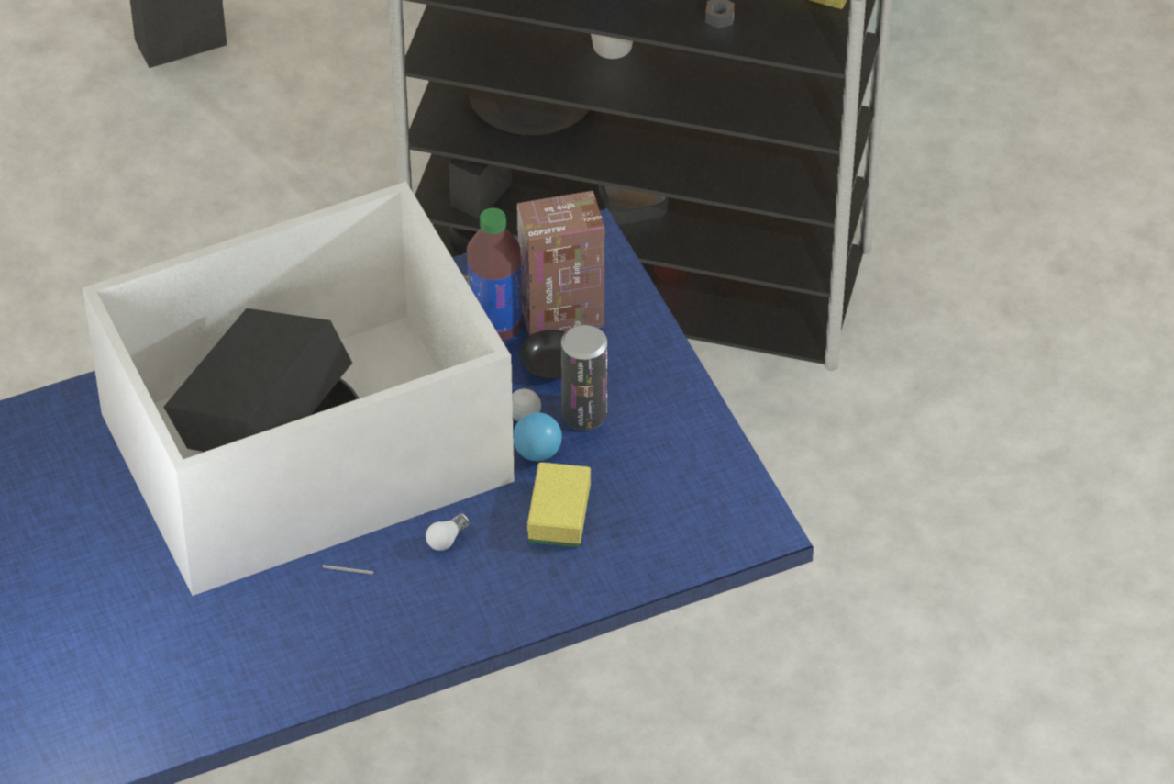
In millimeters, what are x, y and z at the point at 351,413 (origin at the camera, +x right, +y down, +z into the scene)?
(-260, 24, 4143)

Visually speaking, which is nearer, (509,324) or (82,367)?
(509,324)

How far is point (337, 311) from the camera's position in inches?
175.68

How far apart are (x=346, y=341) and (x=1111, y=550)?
1453 mm

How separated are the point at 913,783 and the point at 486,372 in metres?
1.273

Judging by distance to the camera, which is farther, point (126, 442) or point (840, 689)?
point (840, 689)

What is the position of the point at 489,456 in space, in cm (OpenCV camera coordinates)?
(-11.2, 7.4, 430.5)

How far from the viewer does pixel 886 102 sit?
6067 millimetres

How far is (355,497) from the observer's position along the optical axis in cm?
425.0

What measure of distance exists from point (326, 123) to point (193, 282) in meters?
1.748

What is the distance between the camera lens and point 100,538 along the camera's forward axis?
4.303 metres

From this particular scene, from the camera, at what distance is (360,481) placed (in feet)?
13.894

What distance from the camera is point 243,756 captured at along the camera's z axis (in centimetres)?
412.9

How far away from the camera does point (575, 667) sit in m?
5.317

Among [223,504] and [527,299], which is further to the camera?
[527,299]

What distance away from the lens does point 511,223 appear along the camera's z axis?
18.604 ft

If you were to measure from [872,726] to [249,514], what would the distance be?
1.355 m
